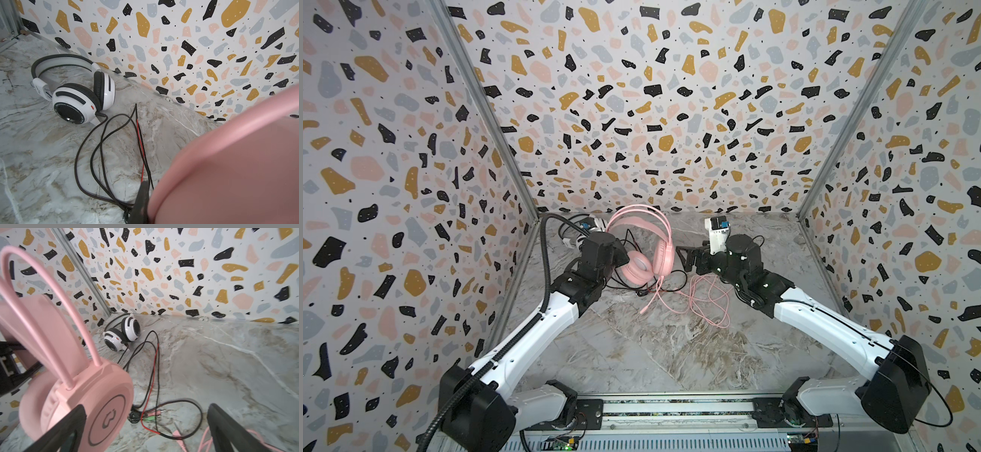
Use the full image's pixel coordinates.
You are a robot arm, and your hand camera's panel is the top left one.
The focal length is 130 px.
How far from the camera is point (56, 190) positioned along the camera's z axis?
0.855ft

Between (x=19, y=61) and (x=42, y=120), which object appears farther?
(x=19, y=61)

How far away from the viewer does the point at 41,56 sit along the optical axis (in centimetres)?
40.7

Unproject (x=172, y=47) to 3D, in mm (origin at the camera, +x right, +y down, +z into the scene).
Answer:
(78, -201, 429)

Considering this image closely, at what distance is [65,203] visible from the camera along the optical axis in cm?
25.6

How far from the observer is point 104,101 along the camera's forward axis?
0.333 metres

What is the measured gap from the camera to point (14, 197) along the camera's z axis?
0.234 meters

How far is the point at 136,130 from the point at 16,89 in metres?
0.316

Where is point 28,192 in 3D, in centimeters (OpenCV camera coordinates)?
(-23.2, 14.5, 24.5)

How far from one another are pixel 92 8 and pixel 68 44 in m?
0.162

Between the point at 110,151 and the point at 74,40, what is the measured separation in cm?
38.5

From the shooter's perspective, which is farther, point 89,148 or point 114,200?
point 89,148

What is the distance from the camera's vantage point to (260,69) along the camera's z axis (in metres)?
0.434

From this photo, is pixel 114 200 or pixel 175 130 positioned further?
pixel 175 130

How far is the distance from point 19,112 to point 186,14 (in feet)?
1.583

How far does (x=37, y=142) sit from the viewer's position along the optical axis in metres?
0.290

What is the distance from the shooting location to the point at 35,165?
0.269 m
